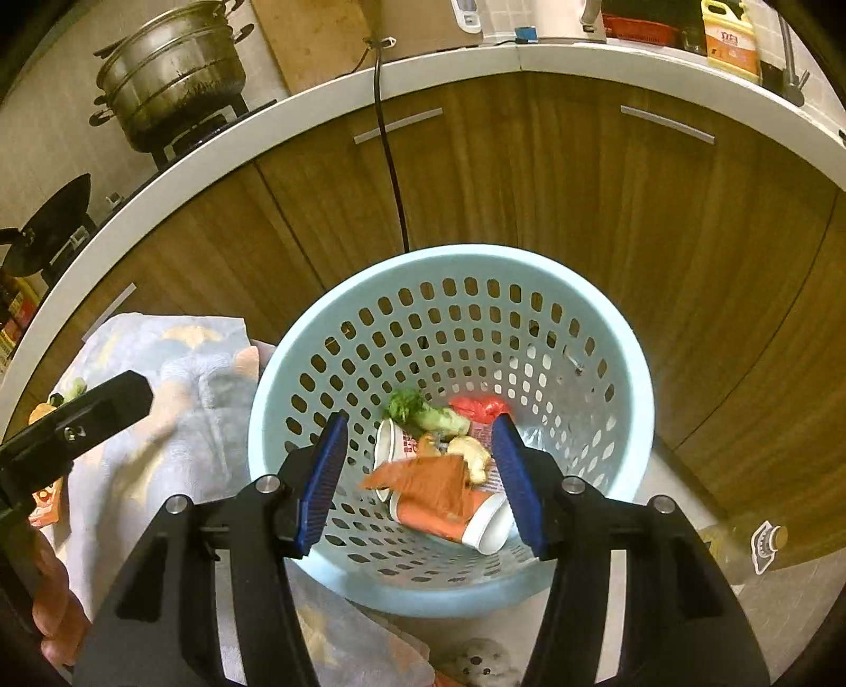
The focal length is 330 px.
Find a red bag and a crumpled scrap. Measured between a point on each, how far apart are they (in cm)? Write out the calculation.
Red bag: at (479, 407), depth ≈ 37.7 cm
Crumpled scrap: at (433, 481), depth ≈ 27.9 cm
Gap in the image plane ≈ 7.6 cm
Depth gap = 37.7 - 27.9 = 9.8 cm
Total distance = √(gap in the image plane² + depth gap²) = √(7.6² + 9.8²) = 12.4 cm
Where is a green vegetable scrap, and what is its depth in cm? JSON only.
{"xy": [423, 412], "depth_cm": 35.7}
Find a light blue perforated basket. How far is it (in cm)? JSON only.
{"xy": [608, 339], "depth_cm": 18.8}
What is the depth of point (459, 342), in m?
0.340
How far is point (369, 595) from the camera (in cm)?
12.2
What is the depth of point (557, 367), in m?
0.273
